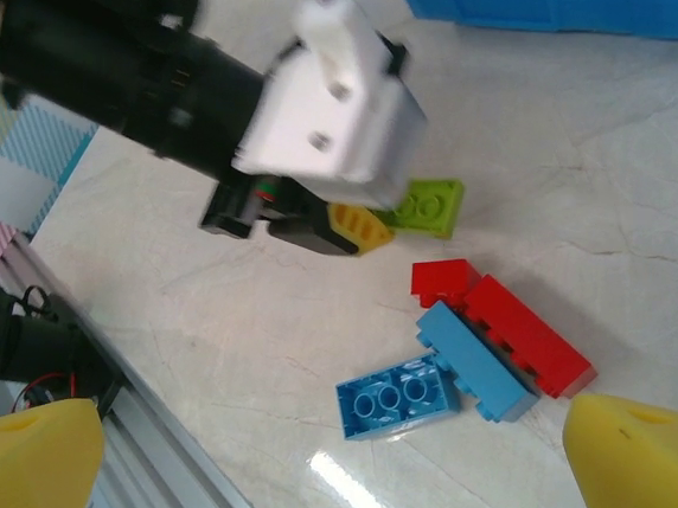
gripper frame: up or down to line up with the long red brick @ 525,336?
For pointing at the long red brick @ 525,336, the required vertical shift in the gripper's own frame is down.

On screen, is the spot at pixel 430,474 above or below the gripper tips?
The spot at pixel 430,474 appears below the gripper tips in the shot.

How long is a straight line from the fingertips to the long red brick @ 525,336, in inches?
Around 6.3 in, I'd say.

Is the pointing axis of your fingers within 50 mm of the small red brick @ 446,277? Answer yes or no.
no

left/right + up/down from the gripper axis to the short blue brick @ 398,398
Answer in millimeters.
To line the gripper up with the short blue brick @ 398,398 in its own frame, it should move 38 mm right and 113 mm down.

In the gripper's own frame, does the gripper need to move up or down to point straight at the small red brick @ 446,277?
In the gripper frame, the vertical direction toward the small red brick @ 446,277 is down.

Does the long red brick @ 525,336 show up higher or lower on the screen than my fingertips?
The long red brick @ 525,336 is higher in the picture.

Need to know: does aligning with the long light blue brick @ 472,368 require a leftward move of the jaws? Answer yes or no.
no

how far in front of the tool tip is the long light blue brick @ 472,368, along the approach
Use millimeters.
Around 110 mm to go.

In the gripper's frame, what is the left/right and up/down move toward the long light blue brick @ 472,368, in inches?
Move the gripper 2.8 in right and 3.2 in down.

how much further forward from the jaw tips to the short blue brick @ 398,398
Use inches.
The short blue brick @ 398,398: 4.8 in.

